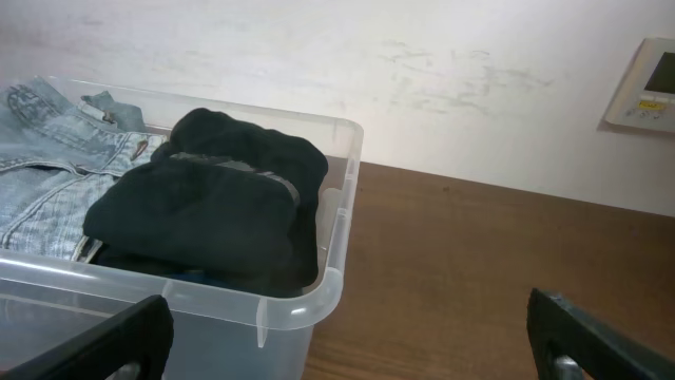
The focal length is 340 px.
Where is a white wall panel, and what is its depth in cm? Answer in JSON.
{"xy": [643, 83], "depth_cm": 50.9}
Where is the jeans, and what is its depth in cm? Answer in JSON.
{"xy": [47, 169], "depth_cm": 27.0}
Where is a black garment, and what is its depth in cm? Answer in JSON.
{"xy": [212, 205], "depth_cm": 19.9}
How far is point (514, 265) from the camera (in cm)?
41.4
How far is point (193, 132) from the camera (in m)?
0.267
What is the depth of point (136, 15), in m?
0.580
